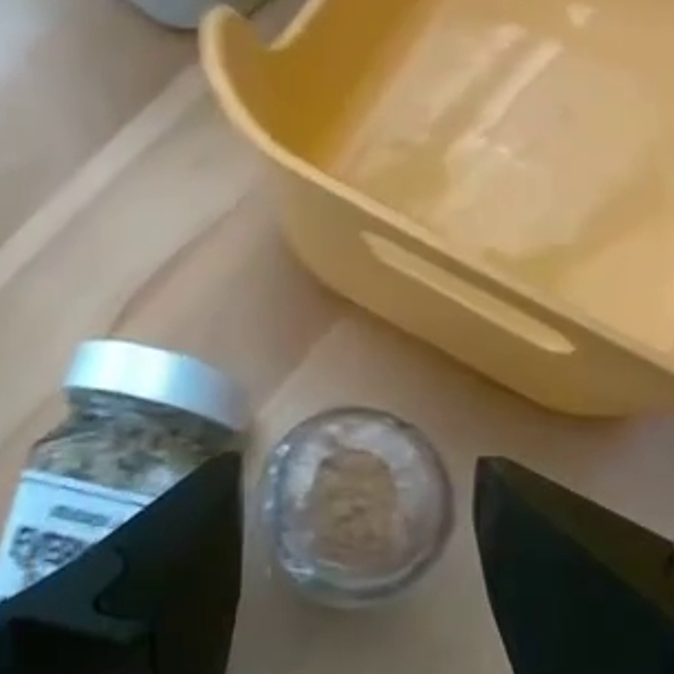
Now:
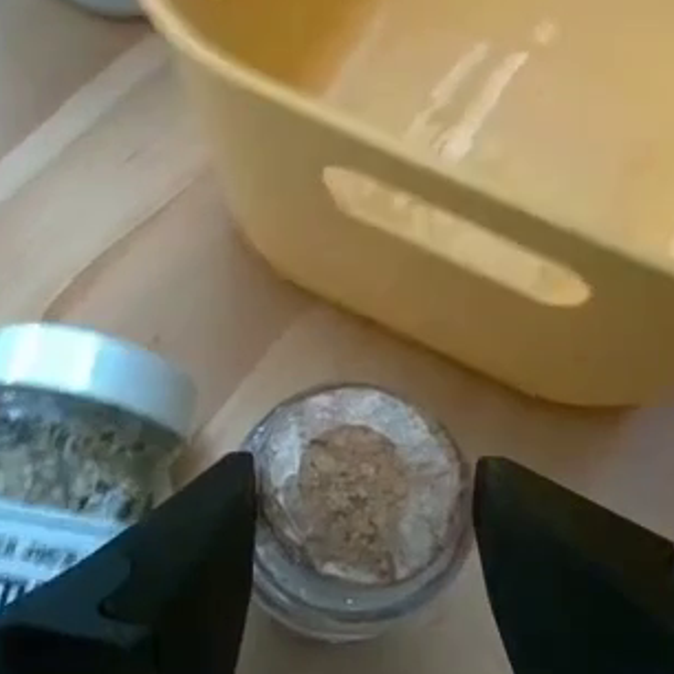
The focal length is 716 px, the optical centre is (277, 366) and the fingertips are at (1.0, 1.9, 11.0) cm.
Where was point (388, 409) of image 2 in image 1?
[386, 438]
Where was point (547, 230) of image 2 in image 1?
[541, 308]
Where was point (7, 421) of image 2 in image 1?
[96, 419]
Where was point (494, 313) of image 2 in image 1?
[502, 345]
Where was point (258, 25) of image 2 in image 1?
[307, 76]
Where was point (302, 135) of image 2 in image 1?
[343, 210]
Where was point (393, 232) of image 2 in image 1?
[417, 279]
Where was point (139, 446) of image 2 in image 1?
[200, 440]
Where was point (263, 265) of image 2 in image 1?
[310, 275]
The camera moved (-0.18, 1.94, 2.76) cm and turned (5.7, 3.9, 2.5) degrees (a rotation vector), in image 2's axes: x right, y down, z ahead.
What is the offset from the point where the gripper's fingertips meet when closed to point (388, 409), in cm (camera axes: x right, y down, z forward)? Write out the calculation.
Match in image 1: (386, 438)
Lens distortion: small
With the camera's turn undone = (386, 438) rotated by (-5.7, -3.9, -2.5) degrees = (342, 506)
Disparity in y = 506 - 409 = 97 px
Pixels from centre = 506 - 366 = 140 px
Depth = (focal length * move down - pixels from centre * move ahead) / disparity = (716 * 1.94 - 140 * 2.76) / 97 = (1389.04 - 386.4) / 97 = 1002.64 / 97 = 10.3 cm
Right of the camera = (x - centre x) * depth / focal length = (388 - 277) * 10.3 / 716 = 1.6 cm
Down from the camera = (y - centre y) * depth / focal length = (409 - 366) * 10.3 / 716 = 0.6 cm
Offset = (right, down, depth) - fingertips = (1.6, 0.6, 10.3) - (1.0, 1.9, 11.0) = (0.6, -1.3, -0.7) cm
Between the fingers? maybe
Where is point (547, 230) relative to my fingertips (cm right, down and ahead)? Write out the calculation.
Match in image 1: (541, 308)
Lens distortion: small
With the camera's turn undone = (541, 308) rotated by (-5.7, -3.9, -2.5) degrees = (485, 370)
Disparity in y = 370 - 230 = 140 px
Pixels from centre = 370 - 366 = 4 px
Depth = (focal length * move down - pixels from centre * move ahead) / disparity = (716 * 1.94 - 4 * 2.76) / 140 = (1389.04 - 11.04) / 140 = 1378 / 140 = 9.8 cm
Right of the camera = (x - centre x) * depth / focal length = (547 - 277) * 9.8 / 716 = 3.7 cm
Down from the camera = (y - centre y) * depth / focal length = (230 - 366) * 9.8 / 716 = -1.9 cm
Offset = (right, down, depth) - fingertips = (3.7, -1.9, 9.8) - (1.0, 1.9, 11.0) = (2.7, -3.8, -1.2) cm
Between the fingers? no
